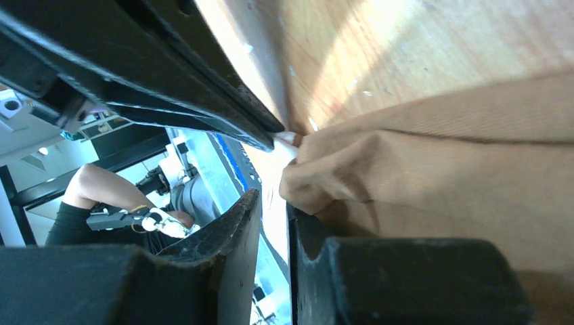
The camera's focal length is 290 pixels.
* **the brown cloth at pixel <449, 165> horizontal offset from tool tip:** Right: 4.7 cm
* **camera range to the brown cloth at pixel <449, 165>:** 7.1 cm
